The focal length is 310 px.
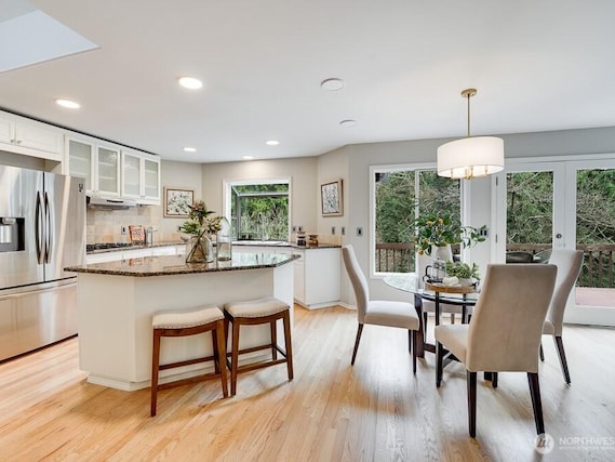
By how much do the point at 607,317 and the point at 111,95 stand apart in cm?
571

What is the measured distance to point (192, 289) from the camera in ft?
7.51

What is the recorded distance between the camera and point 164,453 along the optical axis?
5.16ft

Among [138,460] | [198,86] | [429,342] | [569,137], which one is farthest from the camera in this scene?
[569,137]

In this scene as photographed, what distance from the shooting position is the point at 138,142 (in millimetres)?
4128

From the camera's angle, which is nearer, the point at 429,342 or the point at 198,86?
the point at 198,86

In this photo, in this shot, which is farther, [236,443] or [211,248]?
[211,248]

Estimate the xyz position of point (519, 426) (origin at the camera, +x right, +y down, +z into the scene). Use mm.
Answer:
(1226, 1137, 1871)

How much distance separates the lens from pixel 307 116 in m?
3.21

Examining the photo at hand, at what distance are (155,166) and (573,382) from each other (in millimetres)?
5442

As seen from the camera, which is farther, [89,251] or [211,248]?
[89,251]

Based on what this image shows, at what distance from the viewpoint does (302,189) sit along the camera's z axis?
5.16 m

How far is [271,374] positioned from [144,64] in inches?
96.9

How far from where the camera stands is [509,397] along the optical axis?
219cm

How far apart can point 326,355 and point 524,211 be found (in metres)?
3.04

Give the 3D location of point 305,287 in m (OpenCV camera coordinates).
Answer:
(-0.04, 0.78, 4.33)

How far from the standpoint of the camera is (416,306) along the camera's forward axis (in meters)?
2.79

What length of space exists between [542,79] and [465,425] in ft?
8.34

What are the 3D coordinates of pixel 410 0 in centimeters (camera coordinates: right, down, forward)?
(50, -114, 157)

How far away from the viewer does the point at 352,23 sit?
1737mm

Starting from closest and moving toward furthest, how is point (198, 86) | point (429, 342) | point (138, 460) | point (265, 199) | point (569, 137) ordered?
1. point (138, 460)
2. point (198, 86)
3. point (429, 342)
4. point (569, 137)
5. point (265, 199)

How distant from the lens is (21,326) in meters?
2.63

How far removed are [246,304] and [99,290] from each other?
1044 millimetres
